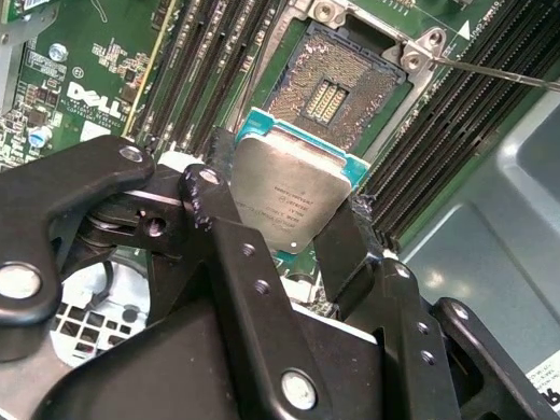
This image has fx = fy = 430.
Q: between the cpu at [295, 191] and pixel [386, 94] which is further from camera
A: The more distant is pixel [386, 94].
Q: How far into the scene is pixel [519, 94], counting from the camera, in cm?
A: Maybe 20.7 cm.
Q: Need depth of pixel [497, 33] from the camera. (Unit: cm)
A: 19.2 cm or so.
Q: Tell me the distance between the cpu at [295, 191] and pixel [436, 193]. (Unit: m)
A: Roughly 0.121 m in a straight line.
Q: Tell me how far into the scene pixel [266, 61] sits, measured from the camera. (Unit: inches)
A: It's roughly 7.6 in from the lens.
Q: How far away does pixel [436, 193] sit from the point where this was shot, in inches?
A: I'd say 9.3 in.
